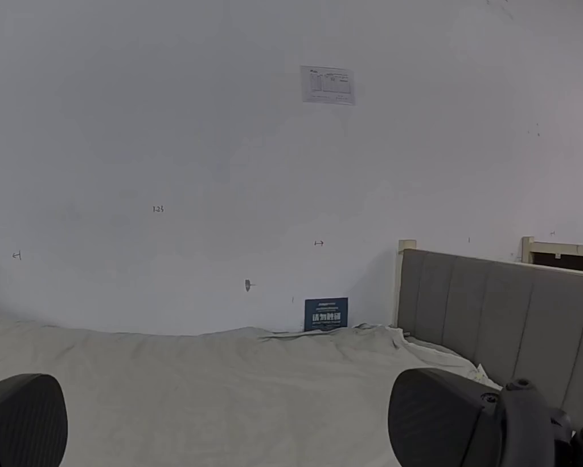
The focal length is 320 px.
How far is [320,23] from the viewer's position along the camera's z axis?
1.231m

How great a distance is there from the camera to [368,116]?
1282 millimetres

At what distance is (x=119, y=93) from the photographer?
1085 mm

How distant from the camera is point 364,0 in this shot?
1.269m

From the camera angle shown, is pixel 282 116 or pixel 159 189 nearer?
pixel 159 189

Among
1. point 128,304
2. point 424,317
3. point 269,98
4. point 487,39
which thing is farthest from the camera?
point 487,39

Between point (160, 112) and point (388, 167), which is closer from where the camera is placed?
point (160, 112)

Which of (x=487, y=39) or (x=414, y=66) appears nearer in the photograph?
(x=414, y=66)

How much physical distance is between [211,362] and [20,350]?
0.599 meters

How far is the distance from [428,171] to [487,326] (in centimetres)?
80.5

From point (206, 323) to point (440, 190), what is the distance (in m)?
1.132

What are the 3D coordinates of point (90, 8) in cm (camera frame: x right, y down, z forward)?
(-86.6, -103.6, 103.0)

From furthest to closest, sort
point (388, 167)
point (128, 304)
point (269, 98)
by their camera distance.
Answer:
point (388, 167), point (269, 98), point (128, 304)

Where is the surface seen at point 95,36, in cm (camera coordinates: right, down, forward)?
(-81.3, -86.5, 104.7)

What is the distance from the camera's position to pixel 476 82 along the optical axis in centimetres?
139.7

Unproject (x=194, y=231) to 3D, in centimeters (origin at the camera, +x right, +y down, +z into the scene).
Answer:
(-35.9, -0.7, 116.2)

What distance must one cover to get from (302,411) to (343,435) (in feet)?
0.392

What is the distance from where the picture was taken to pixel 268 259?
1.219 m

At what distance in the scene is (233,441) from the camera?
0.517 meters

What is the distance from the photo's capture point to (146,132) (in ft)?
3.654

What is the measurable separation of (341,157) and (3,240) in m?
1.479

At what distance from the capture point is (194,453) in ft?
1.536

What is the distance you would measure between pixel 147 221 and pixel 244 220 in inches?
14.48
